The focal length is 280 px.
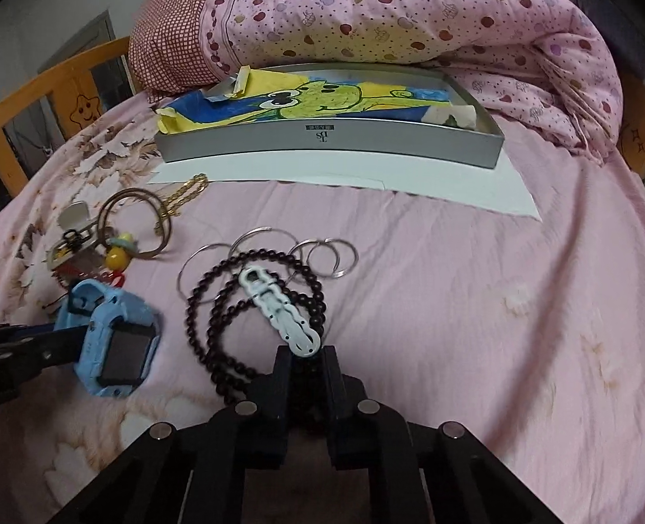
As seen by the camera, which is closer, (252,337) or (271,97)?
(252,337)

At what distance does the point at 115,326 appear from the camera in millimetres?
101

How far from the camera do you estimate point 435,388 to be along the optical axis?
0.104 metres

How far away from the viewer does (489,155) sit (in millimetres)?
204

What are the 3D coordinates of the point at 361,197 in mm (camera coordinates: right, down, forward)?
(27, -46, 191)

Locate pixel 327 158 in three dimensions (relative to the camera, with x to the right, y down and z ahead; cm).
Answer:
(0.5, -8.9, 22.8)

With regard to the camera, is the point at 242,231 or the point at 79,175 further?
the point at 79,175

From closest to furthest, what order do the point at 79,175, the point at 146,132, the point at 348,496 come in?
1. the point at 348,496
2. the point at 79,175
3. the point at 146,132

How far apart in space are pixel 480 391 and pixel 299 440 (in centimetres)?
8.2

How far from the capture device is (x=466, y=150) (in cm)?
20.6

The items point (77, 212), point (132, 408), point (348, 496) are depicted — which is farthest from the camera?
point (77, 212)

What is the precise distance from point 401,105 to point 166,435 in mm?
382

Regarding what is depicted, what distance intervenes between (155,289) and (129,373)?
5.8cm

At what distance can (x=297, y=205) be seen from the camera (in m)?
0.189

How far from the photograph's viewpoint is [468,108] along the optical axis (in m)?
0.175

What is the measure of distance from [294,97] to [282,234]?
0.917 feet

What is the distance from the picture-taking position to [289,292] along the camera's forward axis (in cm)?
14.0

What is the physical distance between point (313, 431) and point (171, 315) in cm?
9.9

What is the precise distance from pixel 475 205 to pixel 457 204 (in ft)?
0.052

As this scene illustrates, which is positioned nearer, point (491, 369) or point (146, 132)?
point (491, 369)

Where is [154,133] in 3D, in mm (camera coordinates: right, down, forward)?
(-259, -212, 347)

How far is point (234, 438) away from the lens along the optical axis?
5.8cm

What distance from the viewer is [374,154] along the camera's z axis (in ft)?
0.753
